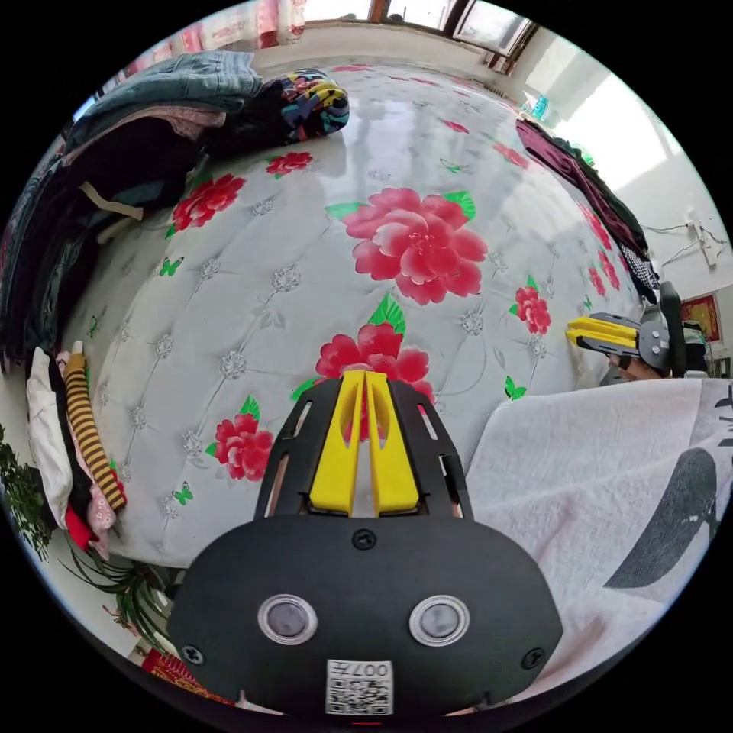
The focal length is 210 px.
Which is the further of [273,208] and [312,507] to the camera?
[273,208]

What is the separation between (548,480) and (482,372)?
0.704ft

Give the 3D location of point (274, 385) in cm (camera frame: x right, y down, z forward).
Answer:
(-10.5, 1.3, 22.3)

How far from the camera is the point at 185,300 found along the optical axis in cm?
21.9

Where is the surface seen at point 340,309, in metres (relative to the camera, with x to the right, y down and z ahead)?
(-0.032, -0.073, 0.236)

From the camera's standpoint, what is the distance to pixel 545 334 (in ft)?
0.863

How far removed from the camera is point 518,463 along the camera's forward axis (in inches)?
9.37

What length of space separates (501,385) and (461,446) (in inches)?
3.68

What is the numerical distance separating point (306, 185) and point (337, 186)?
0.158 feet

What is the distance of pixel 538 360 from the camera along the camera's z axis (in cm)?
25.7

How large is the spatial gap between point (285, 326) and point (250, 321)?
0.045 m

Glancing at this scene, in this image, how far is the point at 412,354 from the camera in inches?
9.44

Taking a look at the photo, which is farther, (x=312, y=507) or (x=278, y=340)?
(x=278, y=340)

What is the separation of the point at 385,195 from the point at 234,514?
486 millimetres

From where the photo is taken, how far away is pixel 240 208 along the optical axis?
23.6cm

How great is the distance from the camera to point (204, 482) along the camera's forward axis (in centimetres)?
20.3

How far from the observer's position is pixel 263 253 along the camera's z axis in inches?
9.19

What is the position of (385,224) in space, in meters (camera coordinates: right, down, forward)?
(0.021, -0.203, 0.251)

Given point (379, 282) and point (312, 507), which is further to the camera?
point (379, 282)

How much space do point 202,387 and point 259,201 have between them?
283mm

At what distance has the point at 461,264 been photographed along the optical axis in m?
0.255
